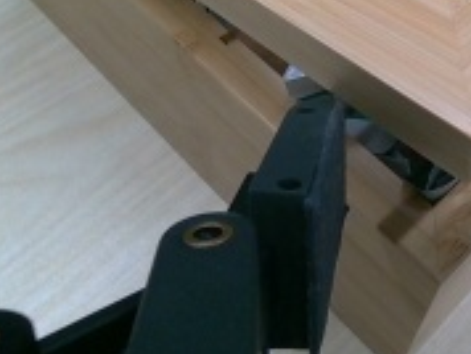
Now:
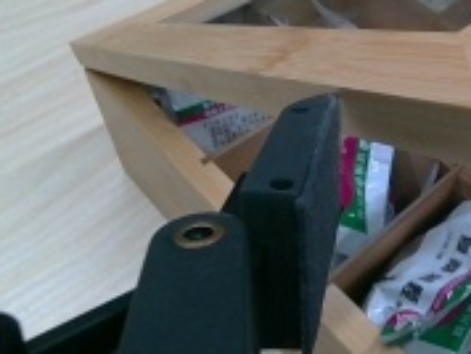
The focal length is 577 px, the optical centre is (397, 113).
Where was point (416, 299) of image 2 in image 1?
hidden
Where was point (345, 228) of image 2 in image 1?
out of view
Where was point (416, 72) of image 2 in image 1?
moved
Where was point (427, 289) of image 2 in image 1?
hidden
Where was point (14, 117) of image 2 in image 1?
out of view
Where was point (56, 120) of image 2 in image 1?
out of view
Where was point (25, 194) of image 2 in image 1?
out of view
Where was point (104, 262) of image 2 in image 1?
out of view
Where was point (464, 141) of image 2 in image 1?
on the gripper
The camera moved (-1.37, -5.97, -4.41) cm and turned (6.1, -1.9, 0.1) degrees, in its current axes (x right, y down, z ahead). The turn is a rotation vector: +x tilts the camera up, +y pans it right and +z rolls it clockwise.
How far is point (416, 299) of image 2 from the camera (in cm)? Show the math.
Same point in image 1: hidden, so can't triangulate
Estimated depth ≈ 18.7 cm
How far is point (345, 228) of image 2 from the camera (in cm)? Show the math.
Same point in image 1: out of view, so can't triangulate
Estimated depth ≈ 21.9 cm
